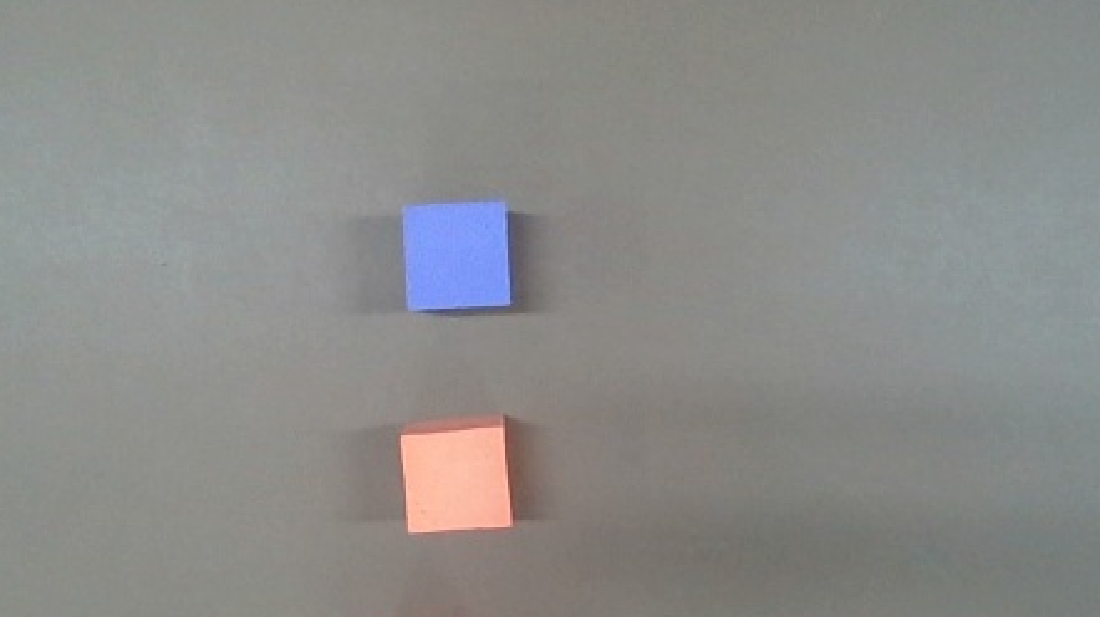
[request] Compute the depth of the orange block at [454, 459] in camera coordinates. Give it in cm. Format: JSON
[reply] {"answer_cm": 57.1}
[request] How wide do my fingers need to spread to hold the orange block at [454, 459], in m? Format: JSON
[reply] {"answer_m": 0.060}
